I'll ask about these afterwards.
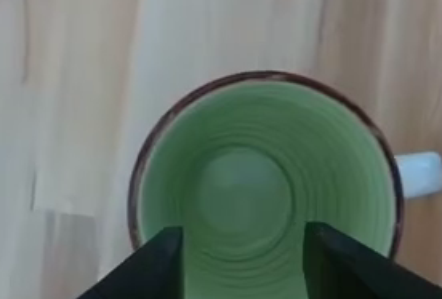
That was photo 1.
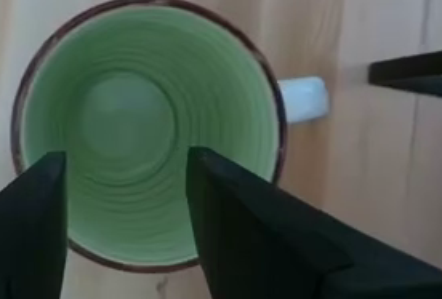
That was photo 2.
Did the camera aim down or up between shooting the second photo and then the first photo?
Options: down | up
up
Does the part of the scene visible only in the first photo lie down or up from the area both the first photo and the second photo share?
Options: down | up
up
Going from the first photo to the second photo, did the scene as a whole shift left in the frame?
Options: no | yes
yes
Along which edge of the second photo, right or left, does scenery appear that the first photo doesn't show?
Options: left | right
right
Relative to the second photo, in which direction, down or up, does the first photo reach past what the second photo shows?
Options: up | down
up
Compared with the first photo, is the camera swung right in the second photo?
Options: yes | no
yes
